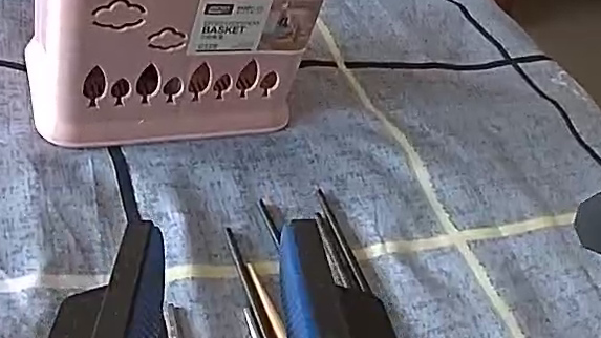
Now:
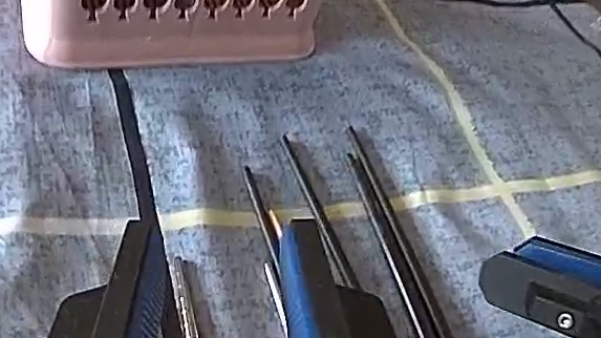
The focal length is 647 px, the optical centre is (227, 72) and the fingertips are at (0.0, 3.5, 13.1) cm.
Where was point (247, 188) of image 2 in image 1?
[229, 246]
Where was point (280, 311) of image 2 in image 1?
out of view
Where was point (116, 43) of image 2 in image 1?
[114, 125]
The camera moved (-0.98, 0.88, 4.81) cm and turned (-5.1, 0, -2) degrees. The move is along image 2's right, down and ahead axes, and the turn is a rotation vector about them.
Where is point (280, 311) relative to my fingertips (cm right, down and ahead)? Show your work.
In image 1: out of view, so can't triangulate
Estimated depth: about 21.7 cm
Right of the camera: about 1.9 cm
Down from the camera: about 8.4 cm
Offset = (right, down, depth) - fingertips = (1.9, 8.4, 21.7) - (0.0, 3.5, 13.1) = (1.9, 4.9, 8.6) cm
If I closed now, would that point be between the fingertips? no
